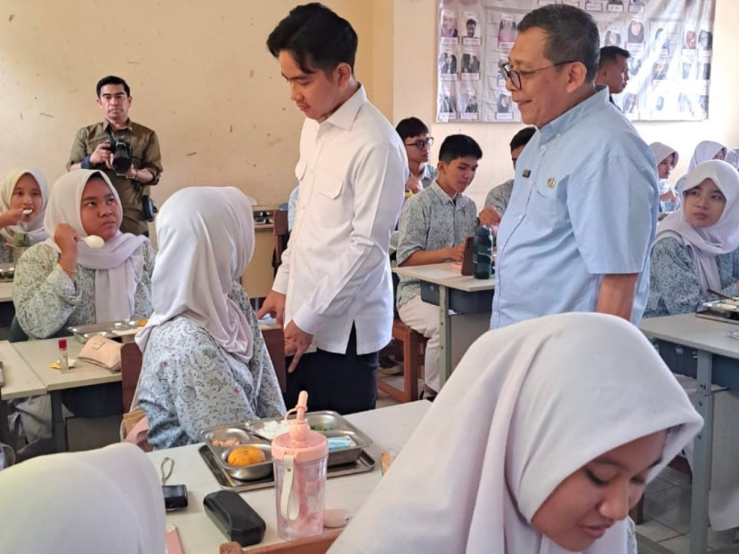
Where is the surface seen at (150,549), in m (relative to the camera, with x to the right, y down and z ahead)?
(-0.23, 0.29, 0.83)

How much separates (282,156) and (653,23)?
11.8ft

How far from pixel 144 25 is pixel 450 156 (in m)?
2.70

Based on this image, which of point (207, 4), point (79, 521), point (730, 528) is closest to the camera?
point (79, 521)

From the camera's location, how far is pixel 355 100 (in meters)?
2.31

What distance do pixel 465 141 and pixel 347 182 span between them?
78.8 inches

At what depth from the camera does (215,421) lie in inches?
69.8

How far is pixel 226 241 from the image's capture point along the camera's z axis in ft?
6.24

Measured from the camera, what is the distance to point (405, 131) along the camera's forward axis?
201 inches

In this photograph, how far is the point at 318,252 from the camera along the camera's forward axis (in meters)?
2.37

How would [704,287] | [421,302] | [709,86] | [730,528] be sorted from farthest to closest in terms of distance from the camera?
[709,86], [421,302], [704,287], [730,528]

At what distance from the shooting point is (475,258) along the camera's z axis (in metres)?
3.63

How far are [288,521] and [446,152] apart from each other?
10.1 ft

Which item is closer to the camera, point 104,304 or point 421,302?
point 104,304

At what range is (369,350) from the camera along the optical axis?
7.73 ft

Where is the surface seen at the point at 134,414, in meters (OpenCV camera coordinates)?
(-0.57, 0.33, 1.91)

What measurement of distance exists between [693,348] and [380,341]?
105 centimetres

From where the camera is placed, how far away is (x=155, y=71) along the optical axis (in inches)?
222

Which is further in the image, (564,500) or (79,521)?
(564,500)

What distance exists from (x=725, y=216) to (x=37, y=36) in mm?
4395

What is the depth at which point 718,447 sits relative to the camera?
8.41ft

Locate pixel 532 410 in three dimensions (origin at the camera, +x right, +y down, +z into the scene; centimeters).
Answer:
(19, 15, 90)
